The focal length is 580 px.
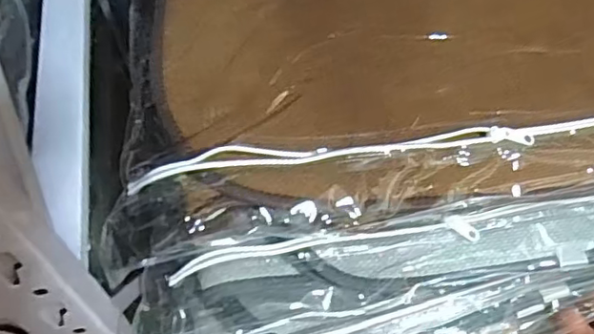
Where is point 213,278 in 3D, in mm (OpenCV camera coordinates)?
(-52, 71, 401)

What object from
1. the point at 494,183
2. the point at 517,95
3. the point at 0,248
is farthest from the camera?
the point at 517,95

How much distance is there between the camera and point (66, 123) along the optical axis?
41.4 centimetres

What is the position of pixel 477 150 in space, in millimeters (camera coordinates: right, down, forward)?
(127, -11, 397)

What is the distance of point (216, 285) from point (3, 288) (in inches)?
5.41

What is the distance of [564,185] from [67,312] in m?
0.321

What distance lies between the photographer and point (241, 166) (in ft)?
1.211

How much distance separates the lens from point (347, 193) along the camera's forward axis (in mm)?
365

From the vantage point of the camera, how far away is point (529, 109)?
422 millimetres

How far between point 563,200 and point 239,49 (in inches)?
10.59

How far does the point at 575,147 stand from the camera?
0.407m

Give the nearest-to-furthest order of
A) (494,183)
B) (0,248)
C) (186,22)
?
(0,248), (494,183), (186,22)

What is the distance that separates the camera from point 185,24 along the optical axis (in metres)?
0.470

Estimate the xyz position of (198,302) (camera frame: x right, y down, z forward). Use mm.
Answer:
(-62, 89, 413)

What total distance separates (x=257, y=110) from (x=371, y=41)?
4.26 inches

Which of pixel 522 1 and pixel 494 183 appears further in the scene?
pixel 522 1

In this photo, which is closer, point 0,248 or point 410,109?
point 0,248

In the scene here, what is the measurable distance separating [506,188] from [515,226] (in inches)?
1.38

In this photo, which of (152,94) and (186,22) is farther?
(186,22)

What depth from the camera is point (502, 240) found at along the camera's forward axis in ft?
1.323

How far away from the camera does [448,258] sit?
39.5cm

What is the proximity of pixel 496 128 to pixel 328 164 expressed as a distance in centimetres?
13.2

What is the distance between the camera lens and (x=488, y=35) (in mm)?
468
